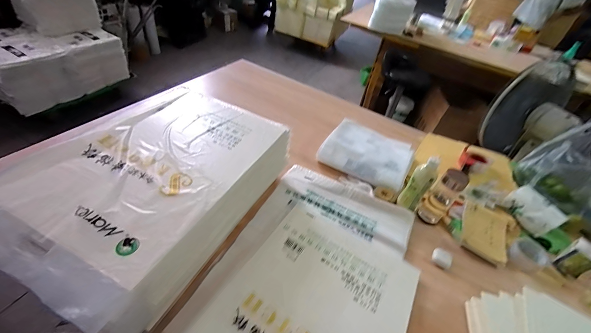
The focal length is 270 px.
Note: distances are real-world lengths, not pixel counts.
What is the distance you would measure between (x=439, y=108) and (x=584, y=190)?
1.562 m

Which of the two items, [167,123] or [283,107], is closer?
[167,123]

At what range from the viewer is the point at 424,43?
2433 mm

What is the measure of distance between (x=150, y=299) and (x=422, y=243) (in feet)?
2.254

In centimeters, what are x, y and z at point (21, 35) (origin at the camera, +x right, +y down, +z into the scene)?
(-196.4, -93.7, 196.0)

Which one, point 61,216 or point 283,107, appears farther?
point 283,107

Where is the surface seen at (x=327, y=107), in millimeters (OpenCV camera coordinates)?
(174, -320, 1493)

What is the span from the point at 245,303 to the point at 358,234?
0.360m

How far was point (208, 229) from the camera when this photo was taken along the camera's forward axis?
0.577 metres

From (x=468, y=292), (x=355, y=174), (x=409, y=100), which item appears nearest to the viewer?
(x=468, y=292)

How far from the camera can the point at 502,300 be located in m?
0.609

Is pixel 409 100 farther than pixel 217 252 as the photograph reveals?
Yes

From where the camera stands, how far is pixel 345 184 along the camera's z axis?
2.964 ft

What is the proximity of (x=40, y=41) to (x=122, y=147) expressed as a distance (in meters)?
2.234

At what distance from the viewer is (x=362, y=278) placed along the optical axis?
674 mm

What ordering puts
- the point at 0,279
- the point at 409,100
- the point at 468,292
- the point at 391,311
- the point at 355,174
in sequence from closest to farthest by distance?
the point at 391,311 → the point at 468,292 → the point at 355,174 → the point at 0,279 → the point at 409,100

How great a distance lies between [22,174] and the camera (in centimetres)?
54.9

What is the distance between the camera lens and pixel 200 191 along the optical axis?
57.9cm

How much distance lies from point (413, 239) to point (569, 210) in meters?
0.633

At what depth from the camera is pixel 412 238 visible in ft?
2.604

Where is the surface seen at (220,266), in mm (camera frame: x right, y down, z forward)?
(-176, 234, 643)

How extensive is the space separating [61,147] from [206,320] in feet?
1.595

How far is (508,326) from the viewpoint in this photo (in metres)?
0.559
